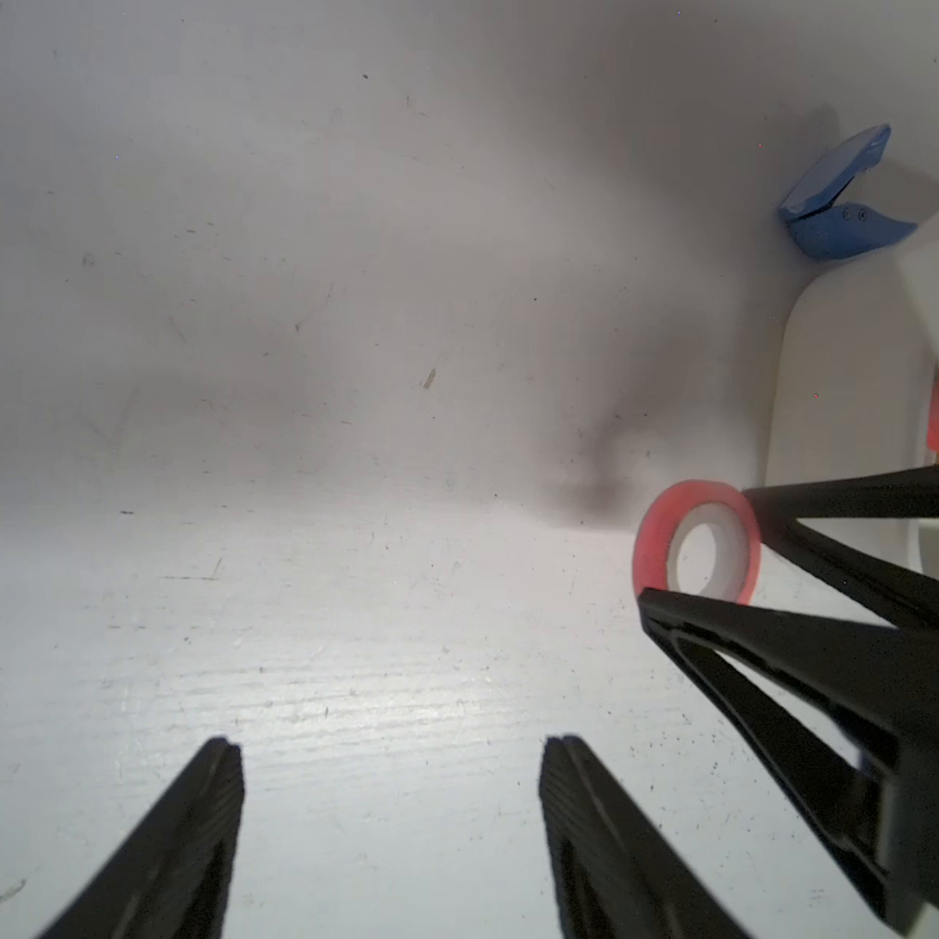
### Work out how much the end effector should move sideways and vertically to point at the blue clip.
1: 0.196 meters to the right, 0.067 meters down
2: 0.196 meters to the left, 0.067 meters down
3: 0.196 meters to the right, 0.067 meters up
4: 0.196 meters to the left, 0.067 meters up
3

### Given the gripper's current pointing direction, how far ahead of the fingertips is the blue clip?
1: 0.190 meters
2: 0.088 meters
1

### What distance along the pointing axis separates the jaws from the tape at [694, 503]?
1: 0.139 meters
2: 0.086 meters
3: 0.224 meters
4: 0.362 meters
2

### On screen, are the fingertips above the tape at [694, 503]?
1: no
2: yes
1

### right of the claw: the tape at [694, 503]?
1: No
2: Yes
2

